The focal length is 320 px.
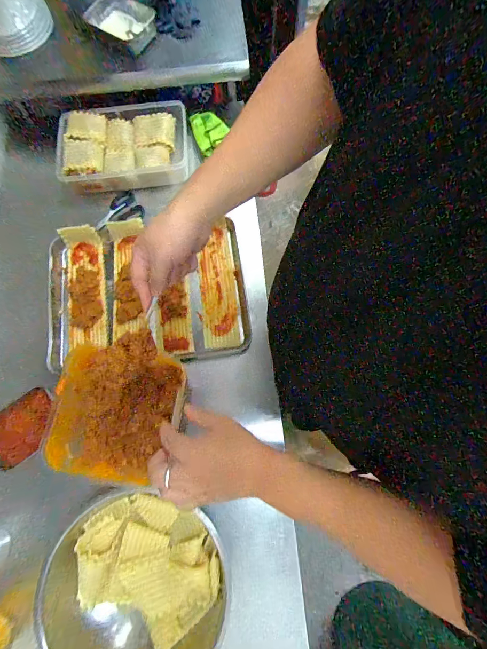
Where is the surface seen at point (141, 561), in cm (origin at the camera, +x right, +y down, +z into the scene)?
(-16.0, 37.4, 49.8)

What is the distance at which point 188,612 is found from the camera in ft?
1.539

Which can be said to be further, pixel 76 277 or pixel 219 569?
pixel 76 277

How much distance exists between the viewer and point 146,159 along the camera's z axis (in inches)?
26.41

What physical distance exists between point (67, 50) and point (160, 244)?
563 millimetres

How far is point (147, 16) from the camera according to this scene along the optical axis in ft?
2.055

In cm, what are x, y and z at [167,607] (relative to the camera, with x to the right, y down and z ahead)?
(-11.4, 42.5, 47.4)

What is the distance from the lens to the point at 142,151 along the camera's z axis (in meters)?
0.679

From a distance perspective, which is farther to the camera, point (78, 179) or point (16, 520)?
point (78, 179)

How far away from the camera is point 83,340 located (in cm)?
60.7

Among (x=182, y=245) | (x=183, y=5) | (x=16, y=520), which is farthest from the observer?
(x=183, y=5)

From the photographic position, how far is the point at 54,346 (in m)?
0.610

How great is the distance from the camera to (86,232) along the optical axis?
25.18 inches

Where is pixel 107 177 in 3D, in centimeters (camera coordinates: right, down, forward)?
(-28.2, -30.4, 65.5)

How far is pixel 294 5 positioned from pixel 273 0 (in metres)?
0.036

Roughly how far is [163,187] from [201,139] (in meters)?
0.134

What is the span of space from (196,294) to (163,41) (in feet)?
1.713

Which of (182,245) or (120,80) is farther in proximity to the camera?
(120,80)

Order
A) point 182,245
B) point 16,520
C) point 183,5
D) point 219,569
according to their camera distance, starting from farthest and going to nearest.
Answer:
point 183,5 → point 16,520 → point 219,569 → point 182,245

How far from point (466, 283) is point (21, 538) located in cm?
77.8

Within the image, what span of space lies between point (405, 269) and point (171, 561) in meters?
0.549

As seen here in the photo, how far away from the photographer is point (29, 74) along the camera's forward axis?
0.646 meters

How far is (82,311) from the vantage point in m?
0.623
